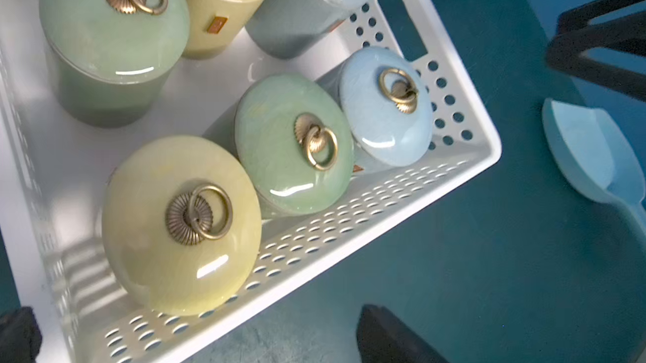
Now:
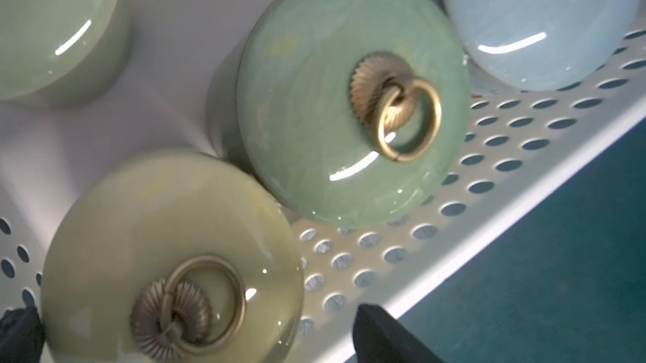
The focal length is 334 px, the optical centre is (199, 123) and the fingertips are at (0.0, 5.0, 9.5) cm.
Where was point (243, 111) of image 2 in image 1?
[238, 126]
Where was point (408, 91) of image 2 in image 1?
[321, 131]
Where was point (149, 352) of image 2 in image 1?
[176, 234]
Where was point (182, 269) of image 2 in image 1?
[200, 190]
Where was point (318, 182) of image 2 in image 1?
[274, 171]
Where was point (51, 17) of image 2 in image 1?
[149, 51]
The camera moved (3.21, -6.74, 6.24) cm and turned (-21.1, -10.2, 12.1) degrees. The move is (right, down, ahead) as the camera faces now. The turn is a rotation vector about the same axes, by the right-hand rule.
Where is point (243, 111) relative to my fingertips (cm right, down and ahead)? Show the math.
In image 1: (238, 126)
Lens distortion: small
Without the rotation = (238, 126) rotated by (21.1, 10.2, -12.1) degrees = (291, -21)
Parallax in y = -21 − 111 = -132 px
Pixels from centre = -21 − 123 = -144 px
Depth = (focal length × move down − pixels from centre × move ahead) ÷ parallax = (334 × (-6.74) − (-144) × 6.24) ÷ (-132) = (-2251.16 − (-898.56)) ÷ (-132) = -1352.6 ÷ (-132) = 10.2 cm
Right of the camera = (x − centre x) × depth ÷ focal length = (243 − 199) × 10.2 ÷ 334 = 1.3 cm
Down from the camera = (y − centre y) × depth ÷ focal length = (111 − 123) × 10.2 ÷ 334 = -0.4 cm
From the fingertips = (right, down, depth) − fingertips = (1.3, -0.4, 10.2) − (0.0, 5.0, 9.5) = (1.3, -5.4, 0.7) cm
Is that point where the fingertips would close? no
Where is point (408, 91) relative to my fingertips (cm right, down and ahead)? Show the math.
In image 1: (321, 131)
Lens distortion: small
Without the rotation = (321, 131) rotated by (21.1, 10.2, -12.1) degrees = (392, -40)
Parallax in y = -40 − 91 = -131 px
Pixels from centre = -40 − 123 = -163 px
Depth = (focal length × move down − pixels from centre × move ahead) ÷ parallax = (334 × (-6.74) − (-163) × 6.24) ÷ (-131) = (-2251.16 − (-1017.12)) ÷ (-131) = -1234.04 ÷ (-131) = 9.4 cm
Right of the camera = (x − centre x) × depth ÷ focal length = (408 − 199) × 9.4 ÷ 334 = 5.9 cm
Down from the camera = (y − centre y) × depth ÷ focal length = (91 − 123) × 9.4 ÷ 334 = -0.9 cm
From the fingertips = (right, down, depth) − fingertips = (5.9, -0.9, 9.4) − (0.0, 5.0, 9.5) = (5.9, -5.9, -0.1) cm
Is that point where the fingertips would close? no
